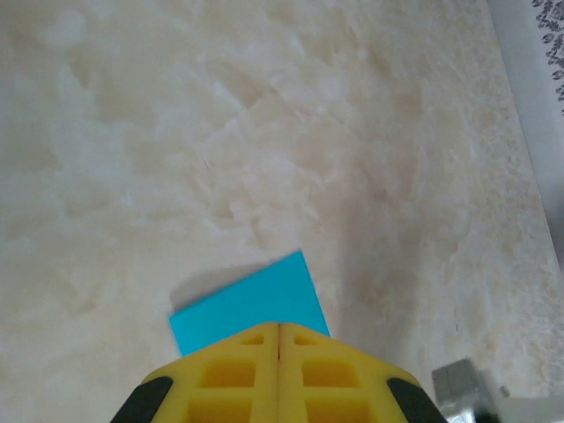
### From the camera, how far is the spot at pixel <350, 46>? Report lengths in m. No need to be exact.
0.31 m.

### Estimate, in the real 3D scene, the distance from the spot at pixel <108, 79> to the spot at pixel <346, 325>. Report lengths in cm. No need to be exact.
Straight line: 22 cm.

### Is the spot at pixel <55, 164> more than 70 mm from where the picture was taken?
Yep.

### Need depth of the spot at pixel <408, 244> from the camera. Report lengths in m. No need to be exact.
It's 0.31 m away.

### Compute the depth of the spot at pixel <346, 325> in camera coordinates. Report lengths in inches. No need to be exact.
It's roughly 10 in from the lens.

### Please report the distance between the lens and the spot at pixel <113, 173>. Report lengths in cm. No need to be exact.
17 cm.

